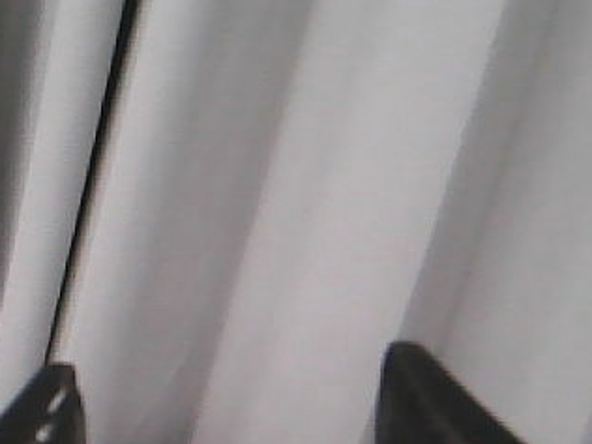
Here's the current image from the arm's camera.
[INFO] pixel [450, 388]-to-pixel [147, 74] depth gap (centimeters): 45
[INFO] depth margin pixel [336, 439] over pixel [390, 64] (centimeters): 10
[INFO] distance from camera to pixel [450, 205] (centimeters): 62
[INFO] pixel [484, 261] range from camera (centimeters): 69
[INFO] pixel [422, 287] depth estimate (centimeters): 64
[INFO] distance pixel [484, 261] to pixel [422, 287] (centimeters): 7
